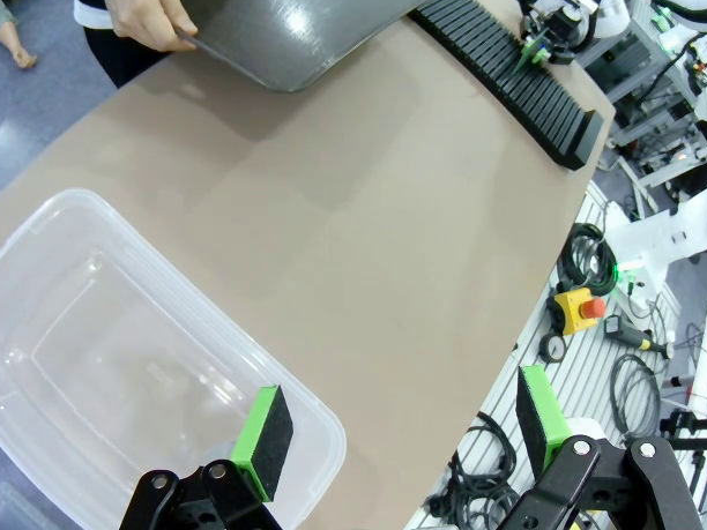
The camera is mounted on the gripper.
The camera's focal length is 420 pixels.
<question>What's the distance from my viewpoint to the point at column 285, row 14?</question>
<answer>44.6 cm</answer>
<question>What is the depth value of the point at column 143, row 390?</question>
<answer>36.6 cm</answer>
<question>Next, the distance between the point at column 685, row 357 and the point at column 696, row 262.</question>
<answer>89.9 cm</answer>
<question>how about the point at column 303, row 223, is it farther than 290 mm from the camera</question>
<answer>yes</answer>
